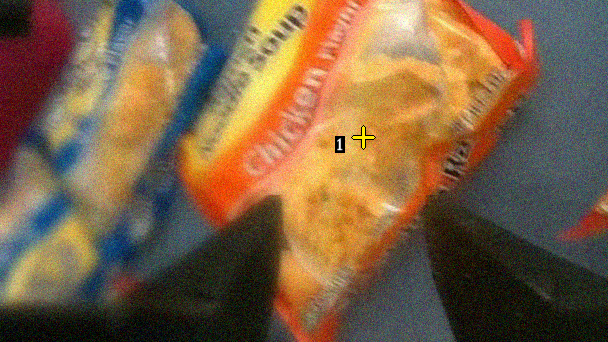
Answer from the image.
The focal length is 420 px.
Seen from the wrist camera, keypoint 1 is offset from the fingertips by 0.3 cm to the right.
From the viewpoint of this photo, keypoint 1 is 13.7 cm away.
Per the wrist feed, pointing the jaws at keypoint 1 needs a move up.
